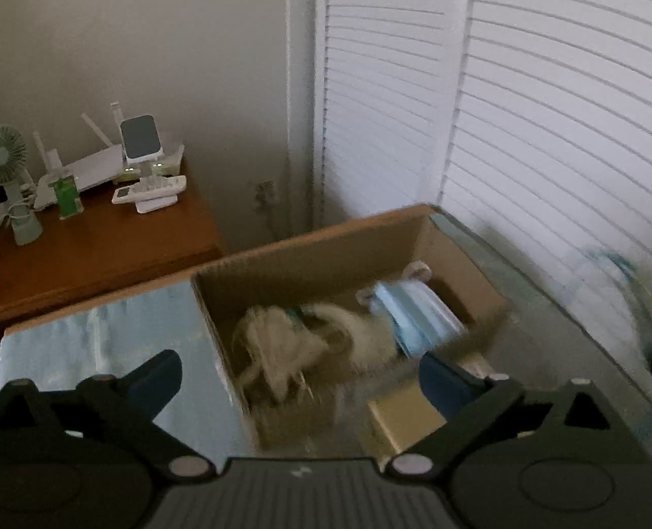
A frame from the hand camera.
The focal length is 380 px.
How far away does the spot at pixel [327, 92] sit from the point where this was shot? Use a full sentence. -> The scene depth at the spot at pixel [327, 92] is 31.9 inches.
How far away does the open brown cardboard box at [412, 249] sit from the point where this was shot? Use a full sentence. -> The scene depth at the open brown cardboard box at [412, 249] is 14.9 inches.
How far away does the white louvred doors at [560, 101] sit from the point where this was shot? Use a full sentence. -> The scene depth at the white louvred doors at [560, 101] is 12.2 inches.
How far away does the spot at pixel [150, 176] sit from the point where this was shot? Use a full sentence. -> The scene depth at the spot at pixel [150, 176] is 24.8 inches.
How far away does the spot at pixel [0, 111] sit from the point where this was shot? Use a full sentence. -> The scene depth at the spot at pixel [0, 111] is 20.7 inches.
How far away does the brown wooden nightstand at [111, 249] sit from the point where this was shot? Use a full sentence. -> The scene depth at the brown wooden nightstand at [111, 249] is 20.0 inches.
